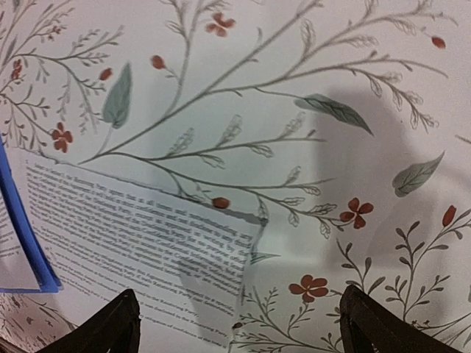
(1) Trimming one side off the image so that the printed page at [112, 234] stays in, which side goes, the right or left?
Solution: right
(2) Which way must the camera pan, right or left, for the blue folder to arrive at the middle of the frame?
Solution: left
